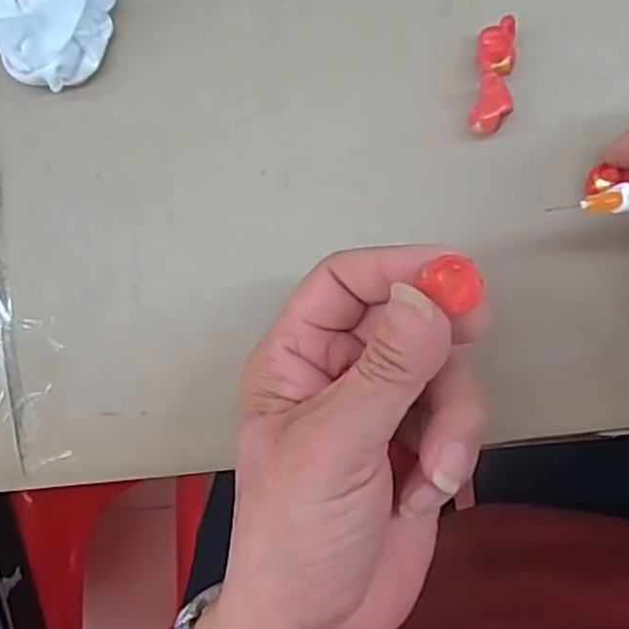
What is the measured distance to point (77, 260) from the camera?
0.272m

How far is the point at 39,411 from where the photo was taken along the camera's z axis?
0.274 m

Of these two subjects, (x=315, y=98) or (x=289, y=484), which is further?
(x=315, y=98)

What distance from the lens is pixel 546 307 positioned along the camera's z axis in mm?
261

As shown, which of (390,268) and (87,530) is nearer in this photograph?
(390,268)

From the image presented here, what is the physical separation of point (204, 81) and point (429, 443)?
6.60 inches

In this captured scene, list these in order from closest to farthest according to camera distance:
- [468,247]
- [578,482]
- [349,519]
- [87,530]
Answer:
[349,519] → [468,247] → [578,482] → [87,530]

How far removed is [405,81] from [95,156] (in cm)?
12.8

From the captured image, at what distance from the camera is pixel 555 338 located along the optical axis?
261 millimetres

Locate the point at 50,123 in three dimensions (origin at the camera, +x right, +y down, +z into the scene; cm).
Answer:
(-11.1, -8.1, 27.7)

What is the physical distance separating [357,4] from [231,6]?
0.166 feet

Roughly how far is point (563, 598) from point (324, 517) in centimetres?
14.5

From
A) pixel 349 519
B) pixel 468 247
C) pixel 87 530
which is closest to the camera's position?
pixel 349 519

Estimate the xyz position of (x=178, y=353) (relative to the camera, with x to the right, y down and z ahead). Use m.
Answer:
(-0.055, 0.016, 0.268)

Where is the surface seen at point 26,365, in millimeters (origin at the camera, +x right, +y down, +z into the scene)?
(-121, 21, 273)

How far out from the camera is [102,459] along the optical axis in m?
0.275

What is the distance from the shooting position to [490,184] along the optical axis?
0.262 meters

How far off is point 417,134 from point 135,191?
11.4cm

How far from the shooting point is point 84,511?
604 mm

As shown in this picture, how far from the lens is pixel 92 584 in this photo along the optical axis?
1.985 feet

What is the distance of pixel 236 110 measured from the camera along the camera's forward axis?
27.0 centimetres

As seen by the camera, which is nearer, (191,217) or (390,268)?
(390,268)

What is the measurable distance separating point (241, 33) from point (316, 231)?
0.086 meters
